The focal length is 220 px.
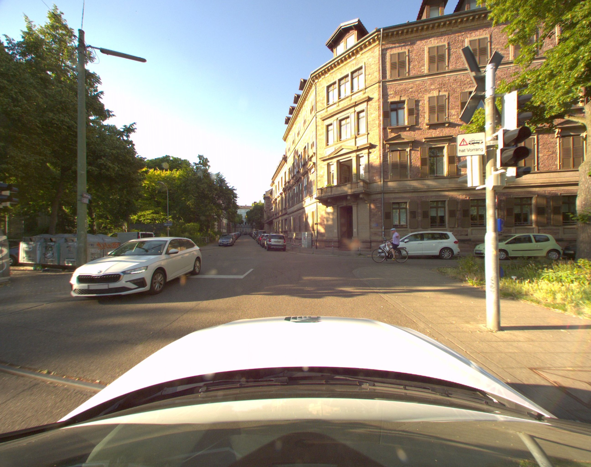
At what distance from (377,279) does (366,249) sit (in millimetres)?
11143

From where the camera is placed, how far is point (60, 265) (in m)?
10.0

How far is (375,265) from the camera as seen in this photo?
9.49m

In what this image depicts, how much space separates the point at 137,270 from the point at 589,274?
1101 cm

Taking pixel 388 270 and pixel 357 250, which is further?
pixel 357 250

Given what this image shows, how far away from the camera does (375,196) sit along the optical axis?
57.2 feet

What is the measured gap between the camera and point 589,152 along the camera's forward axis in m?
7.60

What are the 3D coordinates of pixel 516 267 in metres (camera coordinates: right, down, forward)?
(6.45, 1.04, 6.59)

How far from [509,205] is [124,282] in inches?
847

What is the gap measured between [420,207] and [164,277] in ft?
55.1

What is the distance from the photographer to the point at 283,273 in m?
7.57

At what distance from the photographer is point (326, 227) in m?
20.7

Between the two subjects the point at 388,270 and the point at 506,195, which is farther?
the point at 506,195

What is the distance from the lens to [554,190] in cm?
1492

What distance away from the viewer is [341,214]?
20125 millimetres

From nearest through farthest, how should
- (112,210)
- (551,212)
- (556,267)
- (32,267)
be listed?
(556,267)
(32,267)
(551,212)
(112,210)

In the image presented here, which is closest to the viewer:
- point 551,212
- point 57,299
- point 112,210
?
point 57,299

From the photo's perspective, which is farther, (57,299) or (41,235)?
(41,235)

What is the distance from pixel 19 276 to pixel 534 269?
16.6 metres

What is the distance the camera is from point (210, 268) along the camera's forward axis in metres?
9.04

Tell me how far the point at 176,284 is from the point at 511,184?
20909mm

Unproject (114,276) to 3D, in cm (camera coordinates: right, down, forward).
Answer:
(-431, 101, 513)

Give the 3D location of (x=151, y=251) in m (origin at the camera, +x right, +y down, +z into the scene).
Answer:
(-4.08, 0.53, 6.07)
